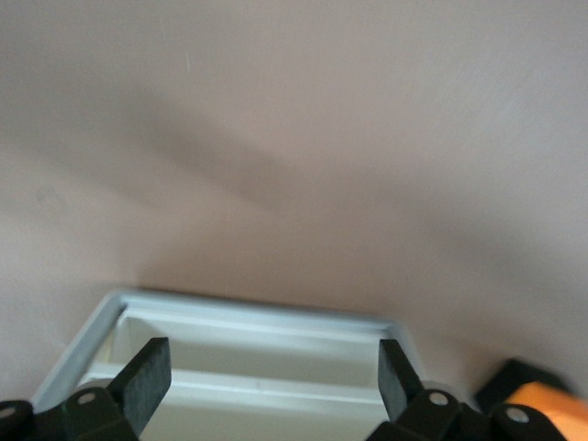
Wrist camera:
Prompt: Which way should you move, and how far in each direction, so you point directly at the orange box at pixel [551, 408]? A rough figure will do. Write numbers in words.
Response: right: twenty-five centimetres, down: twelve centimetres

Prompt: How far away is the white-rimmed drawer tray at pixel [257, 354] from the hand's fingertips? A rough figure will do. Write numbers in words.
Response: twenty centimetres

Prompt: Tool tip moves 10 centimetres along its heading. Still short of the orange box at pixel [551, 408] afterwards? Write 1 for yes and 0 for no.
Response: 1

